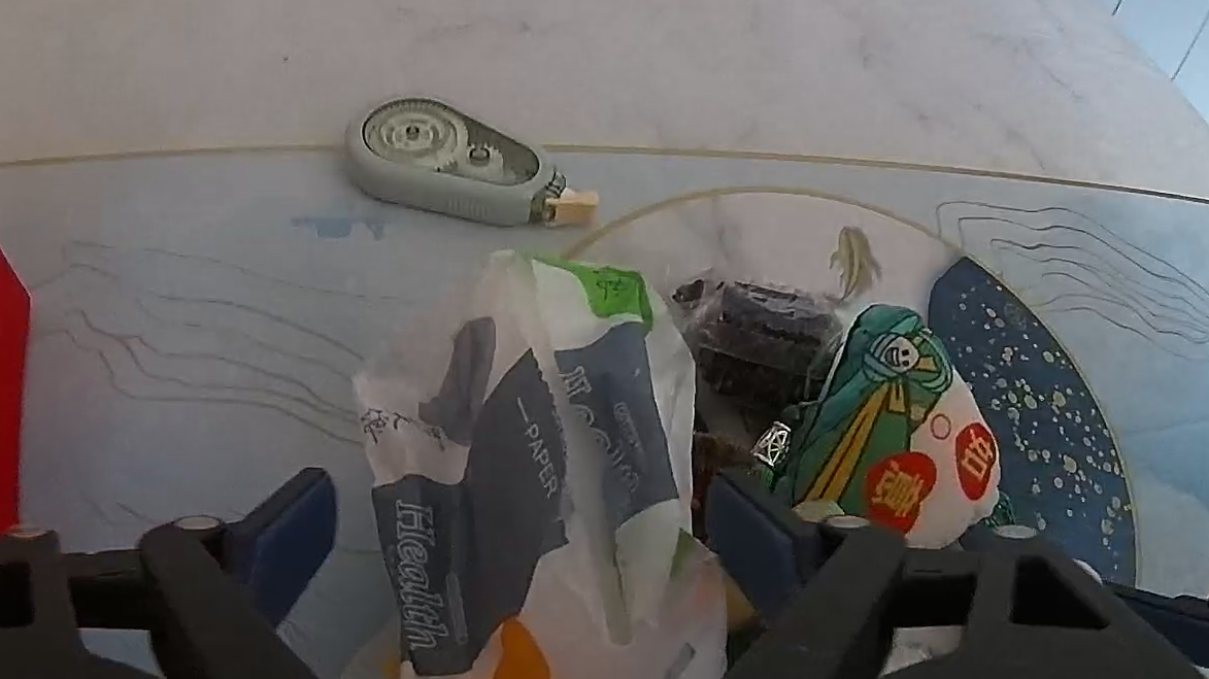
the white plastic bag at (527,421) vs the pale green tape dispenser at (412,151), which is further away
pale green tape dispenser

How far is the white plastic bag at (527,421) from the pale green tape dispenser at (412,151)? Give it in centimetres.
16.2

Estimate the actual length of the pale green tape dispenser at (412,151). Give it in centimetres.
8.2

